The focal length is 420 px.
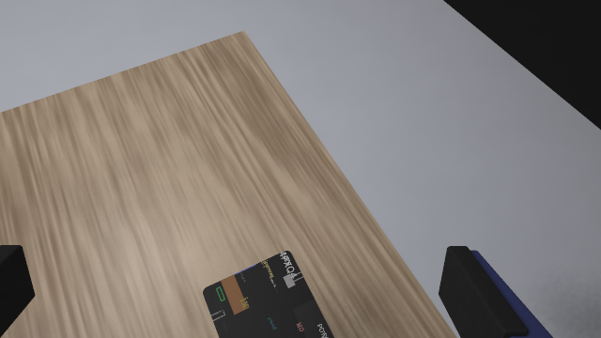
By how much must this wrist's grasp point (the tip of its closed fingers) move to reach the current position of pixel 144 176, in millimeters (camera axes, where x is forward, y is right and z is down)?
(165, -86, -20)

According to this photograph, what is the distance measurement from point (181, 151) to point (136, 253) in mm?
73

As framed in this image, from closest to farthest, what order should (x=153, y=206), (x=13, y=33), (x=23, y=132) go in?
(x=153, y=206) → (x=23, y=132) → (x=13, y=33)

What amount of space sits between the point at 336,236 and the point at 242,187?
0.067 meters

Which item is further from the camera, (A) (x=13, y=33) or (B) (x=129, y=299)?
(A) (x=13, y=33)

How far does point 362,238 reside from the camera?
0.248 meters

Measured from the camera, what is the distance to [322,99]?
306 mm

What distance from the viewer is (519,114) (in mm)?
302

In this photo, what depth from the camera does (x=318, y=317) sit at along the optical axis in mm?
223

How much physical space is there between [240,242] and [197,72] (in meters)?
0.144

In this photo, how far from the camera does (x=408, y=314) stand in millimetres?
226

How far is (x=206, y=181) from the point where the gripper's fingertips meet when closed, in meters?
0.171

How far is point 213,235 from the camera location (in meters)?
0.247

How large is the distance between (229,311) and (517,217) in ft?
0.600

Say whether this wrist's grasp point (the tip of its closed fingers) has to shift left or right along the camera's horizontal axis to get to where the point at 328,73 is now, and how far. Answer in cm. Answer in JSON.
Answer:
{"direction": "right", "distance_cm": 3.6}

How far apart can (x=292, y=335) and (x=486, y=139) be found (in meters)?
0.187

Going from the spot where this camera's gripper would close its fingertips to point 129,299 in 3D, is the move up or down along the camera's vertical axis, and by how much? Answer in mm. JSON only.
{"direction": "down", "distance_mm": 46}

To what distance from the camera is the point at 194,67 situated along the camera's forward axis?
0.320 meters

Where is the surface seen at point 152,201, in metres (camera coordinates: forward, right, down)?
(0.258, -0.092, 0.020)

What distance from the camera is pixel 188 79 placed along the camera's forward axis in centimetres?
31.3

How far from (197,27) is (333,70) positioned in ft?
0.395

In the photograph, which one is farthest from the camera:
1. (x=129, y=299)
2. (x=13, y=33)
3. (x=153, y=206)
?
(x=13, y=33)

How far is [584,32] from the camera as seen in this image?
162.4cm

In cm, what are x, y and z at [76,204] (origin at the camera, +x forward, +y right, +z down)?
(25.6, -13.8, 2.2)

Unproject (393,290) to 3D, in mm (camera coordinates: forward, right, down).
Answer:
(232, 52, 68)

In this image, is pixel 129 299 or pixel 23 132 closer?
pixel 129 299
